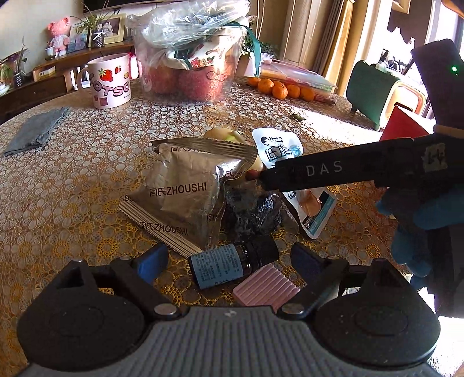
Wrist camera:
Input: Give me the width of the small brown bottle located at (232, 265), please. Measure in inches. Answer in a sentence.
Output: The breadth of the small brown bottle located at (232, 265) is about 1.0 inches.
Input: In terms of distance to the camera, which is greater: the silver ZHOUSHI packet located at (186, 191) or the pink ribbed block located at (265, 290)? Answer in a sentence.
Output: Of the silver ZHOUSHI packet located at (186, 191) and the pink ribbed block located at (265, 290), the camera is farther from the silver ZHOUSHI packet.
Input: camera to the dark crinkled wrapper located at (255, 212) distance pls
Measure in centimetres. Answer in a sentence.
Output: The distance between the lens and the dark crinkled wrapper located at (255, 212) is 17.1 centimetres.
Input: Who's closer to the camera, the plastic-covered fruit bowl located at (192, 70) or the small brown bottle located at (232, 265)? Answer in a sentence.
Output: Of the two, the plastic-covered fruit bowl located at (192, 70) and the small brown bottle located at (232, 265), the one nearest the camera is the small brown bottle.
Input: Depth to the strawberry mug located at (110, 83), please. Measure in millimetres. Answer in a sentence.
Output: The distance between the lens and the strawberry mug located at (110, 83) is 304 millimetres.
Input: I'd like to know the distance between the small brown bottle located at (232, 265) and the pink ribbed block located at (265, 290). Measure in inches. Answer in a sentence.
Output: Measured in 3D, the distance from the small brown bottle located at (232, 265) to the pink ribbed block located at (265, 290) is 1.3 inches.
